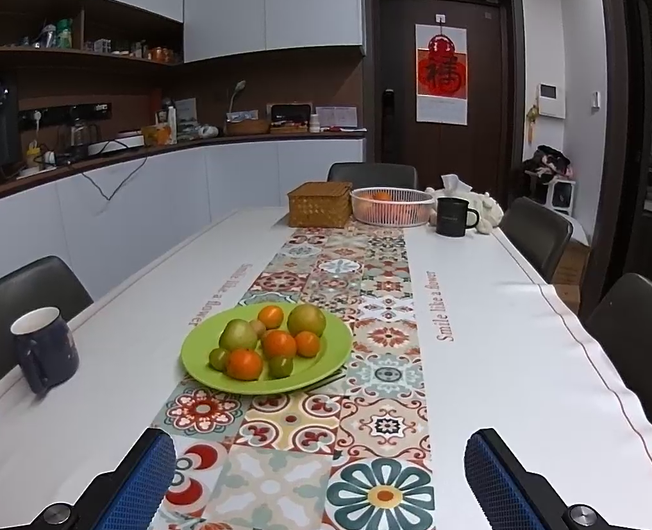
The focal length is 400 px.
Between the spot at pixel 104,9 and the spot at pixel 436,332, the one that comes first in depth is the spot at pixel 436,332.
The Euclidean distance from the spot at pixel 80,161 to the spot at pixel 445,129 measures 7ft.
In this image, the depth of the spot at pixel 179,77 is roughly 7ft.
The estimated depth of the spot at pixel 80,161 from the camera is 4ft.
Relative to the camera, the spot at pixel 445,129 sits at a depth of 8ft.
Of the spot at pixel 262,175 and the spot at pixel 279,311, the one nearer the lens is the spot at pixel 279,311.
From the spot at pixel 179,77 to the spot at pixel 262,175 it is 3ft.
